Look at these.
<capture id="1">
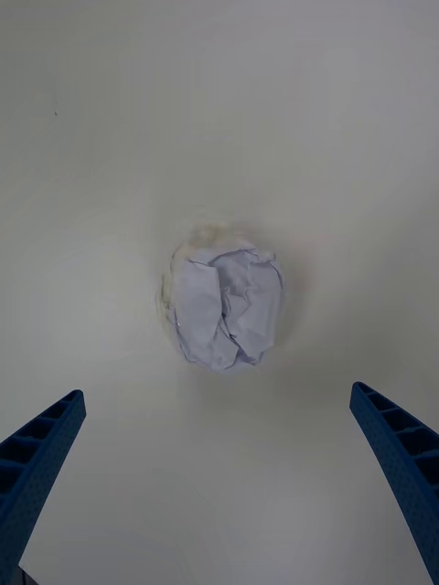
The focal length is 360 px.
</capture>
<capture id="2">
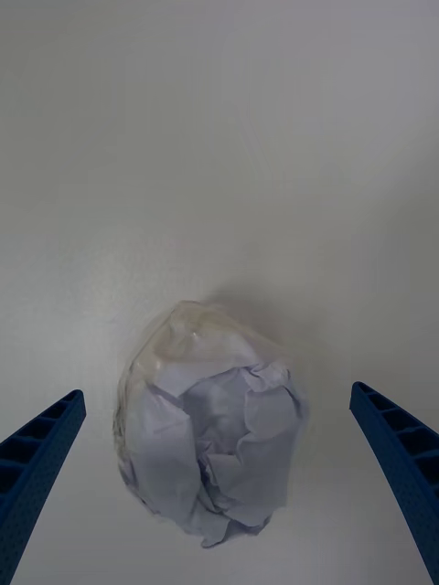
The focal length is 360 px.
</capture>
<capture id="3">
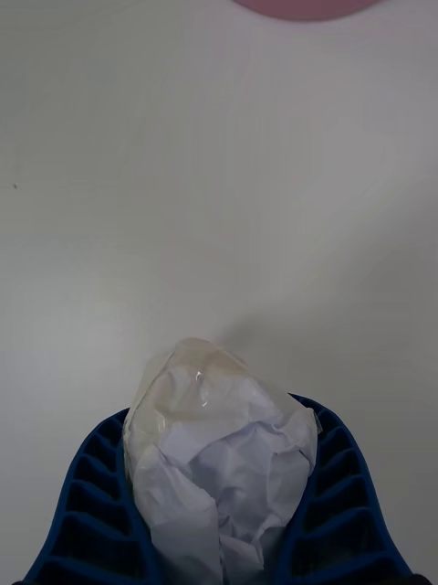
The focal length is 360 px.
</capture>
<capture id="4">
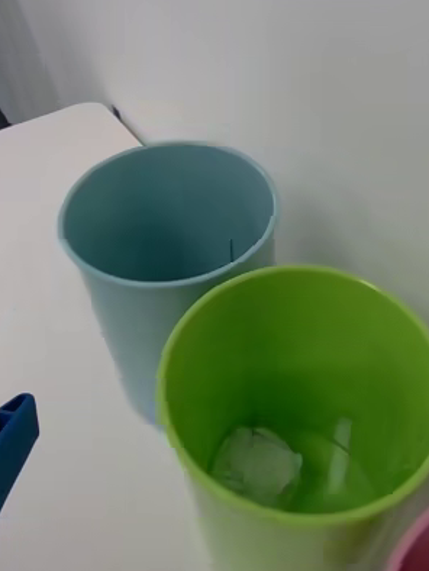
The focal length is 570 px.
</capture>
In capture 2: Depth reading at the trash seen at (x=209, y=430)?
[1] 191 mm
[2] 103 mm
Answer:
[2]
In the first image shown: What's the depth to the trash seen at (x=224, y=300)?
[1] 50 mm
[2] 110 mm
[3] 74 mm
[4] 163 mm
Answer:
[4]
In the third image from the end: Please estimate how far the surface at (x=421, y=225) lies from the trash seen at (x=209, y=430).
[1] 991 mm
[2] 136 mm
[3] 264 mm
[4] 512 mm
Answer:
[2]
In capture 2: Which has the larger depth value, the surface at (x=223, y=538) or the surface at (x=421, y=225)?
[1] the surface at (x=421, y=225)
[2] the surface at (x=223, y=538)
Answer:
[1]
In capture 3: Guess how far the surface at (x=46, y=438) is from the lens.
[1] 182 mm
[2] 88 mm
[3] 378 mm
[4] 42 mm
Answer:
[1]
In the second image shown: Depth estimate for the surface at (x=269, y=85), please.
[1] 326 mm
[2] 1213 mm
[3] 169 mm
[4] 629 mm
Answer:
[3]
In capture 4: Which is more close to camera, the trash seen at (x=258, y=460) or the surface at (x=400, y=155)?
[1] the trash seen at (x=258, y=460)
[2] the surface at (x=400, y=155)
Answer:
[2]
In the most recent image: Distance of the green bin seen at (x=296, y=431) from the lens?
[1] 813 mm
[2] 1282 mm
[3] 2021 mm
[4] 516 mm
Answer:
[4]
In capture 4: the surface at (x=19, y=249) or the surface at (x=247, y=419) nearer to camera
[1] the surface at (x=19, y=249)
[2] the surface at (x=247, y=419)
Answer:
[2]
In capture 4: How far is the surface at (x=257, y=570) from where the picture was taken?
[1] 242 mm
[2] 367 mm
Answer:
[2]
